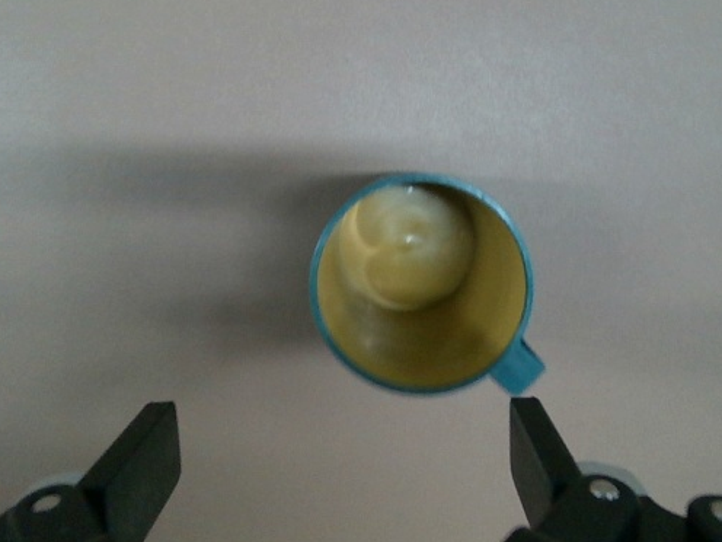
### How big a vertical shift, in the end effector's frame, aims the gripper at the cup?
Moving 0.001m up aligns it.

### In which direction and by how much should the end effector translate sideways to align with the cup?
About 0.034m right.

### How far ahead of your fingertips is the cup, counting only the way the gripper faces?
0.142m along the approach axis.

